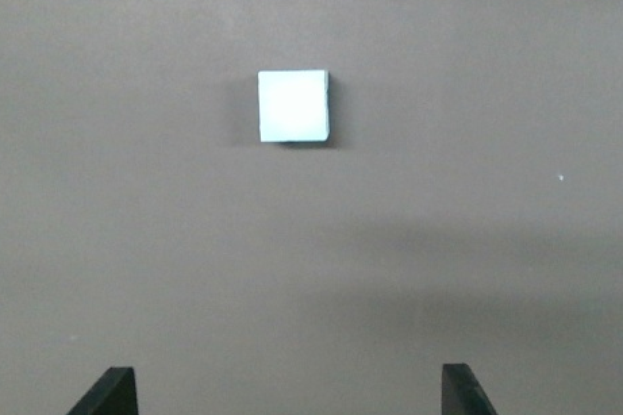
Let's figure out how wide the light sky-blue foam cube is. Report lengths in centimeters. No need to be exact. Write numbers in words.
Answer: six centimetres
How far away does the light sky-blue foam cube sit from the point where this was shot (centimeters)? No need to be exact. Write numbers in words.
Answer: forty-six centimetres
